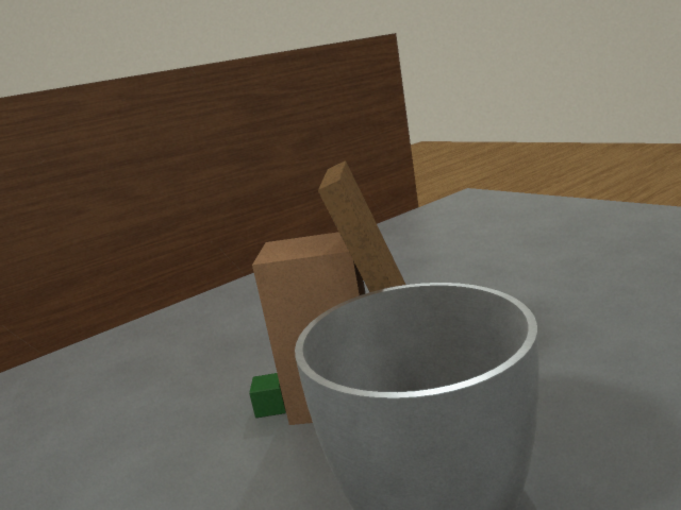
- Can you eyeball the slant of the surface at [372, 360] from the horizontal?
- 84°.
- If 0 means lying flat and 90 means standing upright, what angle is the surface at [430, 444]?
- 88°.
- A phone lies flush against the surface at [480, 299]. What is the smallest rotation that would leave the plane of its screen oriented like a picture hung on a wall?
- 1°.
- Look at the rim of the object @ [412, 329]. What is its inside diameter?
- 123mm.
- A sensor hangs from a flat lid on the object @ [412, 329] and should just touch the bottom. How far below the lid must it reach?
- 108mm.
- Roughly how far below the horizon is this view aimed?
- 19°.
